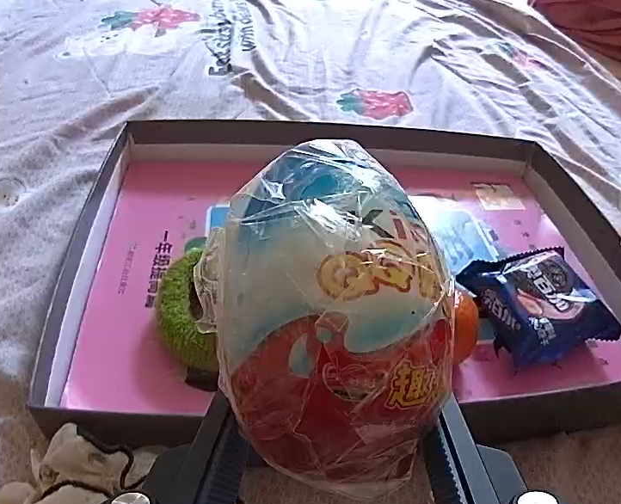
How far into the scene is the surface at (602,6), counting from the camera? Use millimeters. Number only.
715
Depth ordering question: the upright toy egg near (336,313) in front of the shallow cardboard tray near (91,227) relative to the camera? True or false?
true
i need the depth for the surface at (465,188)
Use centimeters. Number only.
35.8
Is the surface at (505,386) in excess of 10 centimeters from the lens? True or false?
true
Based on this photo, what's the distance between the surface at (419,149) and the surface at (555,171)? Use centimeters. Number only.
10.1
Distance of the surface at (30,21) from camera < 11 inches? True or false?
false
